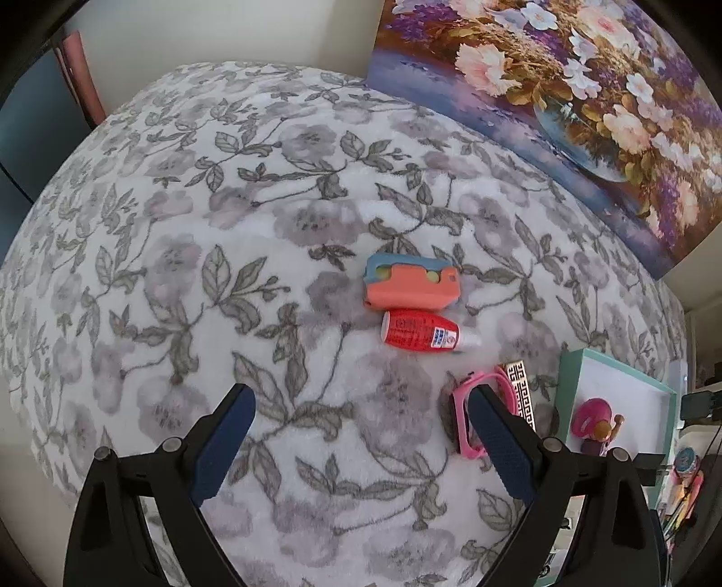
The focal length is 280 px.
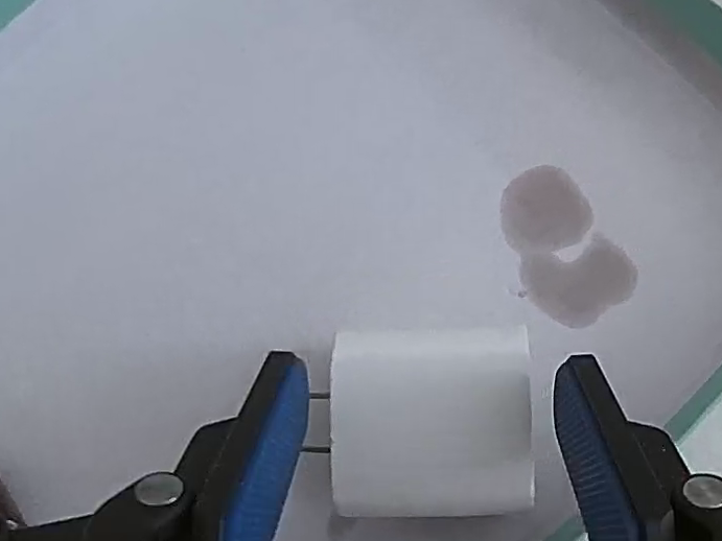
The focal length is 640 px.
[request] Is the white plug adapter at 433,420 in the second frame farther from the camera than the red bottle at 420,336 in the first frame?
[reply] Nope.
